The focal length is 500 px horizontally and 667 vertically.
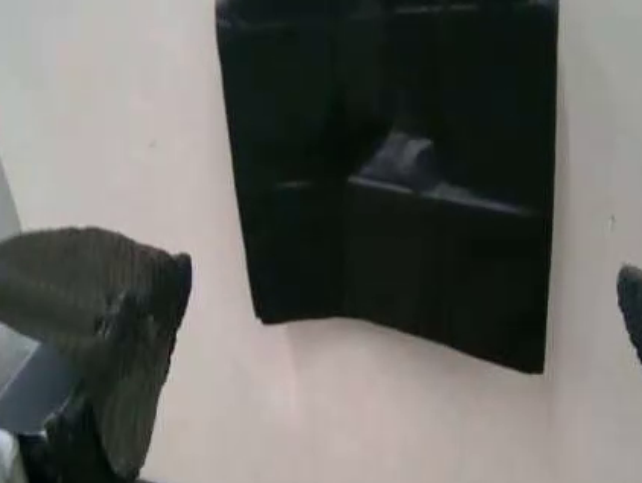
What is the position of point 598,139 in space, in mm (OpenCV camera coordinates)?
(234, -64, 404)

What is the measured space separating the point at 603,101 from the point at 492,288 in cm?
14.6

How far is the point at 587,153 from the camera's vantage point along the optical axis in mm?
411

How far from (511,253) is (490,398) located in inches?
6.76

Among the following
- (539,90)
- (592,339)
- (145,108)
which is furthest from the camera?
(145,108)

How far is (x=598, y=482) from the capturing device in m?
0.502

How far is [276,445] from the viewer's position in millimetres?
683

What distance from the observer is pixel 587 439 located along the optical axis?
492mm

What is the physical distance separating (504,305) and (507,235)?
0.168 feet

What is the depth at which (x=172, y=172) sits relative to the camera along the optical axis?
1.964 ft

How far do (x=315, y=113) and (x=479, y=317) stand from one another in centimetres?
20.5

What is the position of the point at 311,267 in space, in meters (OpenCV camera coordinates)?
(-0.009, 0.020, 0.518)

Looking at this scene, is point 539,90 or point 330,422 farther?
point 330,422

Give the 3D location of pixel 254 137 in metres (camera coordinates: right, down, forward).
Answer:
(-0.061, -0.073, 0.472)

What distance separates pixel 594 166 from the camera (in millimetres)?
412

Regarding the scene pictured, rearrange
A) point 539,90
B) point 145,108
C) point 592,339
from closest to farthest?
point 539,90, point 592,339, point 145,108

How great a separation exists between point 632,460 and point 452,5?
15.24 inches

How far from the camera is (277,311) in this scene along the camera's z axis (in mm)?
545

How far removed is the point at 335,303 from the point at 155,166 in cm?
25.4

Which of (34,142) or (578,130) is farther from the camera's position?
(34,142)

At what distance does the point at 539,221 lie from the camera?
379mm

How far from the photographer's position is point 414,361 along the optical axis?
548 mm

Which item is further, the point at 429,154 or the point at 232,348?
the point at 232,348
